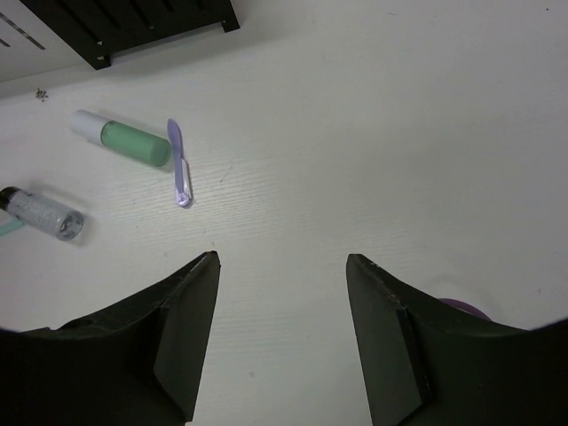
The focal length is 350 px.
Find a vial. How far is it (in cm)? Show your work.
Position in the image: (36, 210)
Edges: (33, 226), (46, 198)
Apparent size = sqrt((46 - 33)**2 + (226 - 198)**2) = 31 px
Physical size ~ 3.3 cm
Depth = focal length * physical size / apparent size = 350 * 3.3 / 31 = 37.3 cm
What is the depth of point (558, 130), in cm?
33.3
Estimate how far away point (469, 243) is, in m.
0.324
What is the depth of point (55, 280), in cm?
37.8
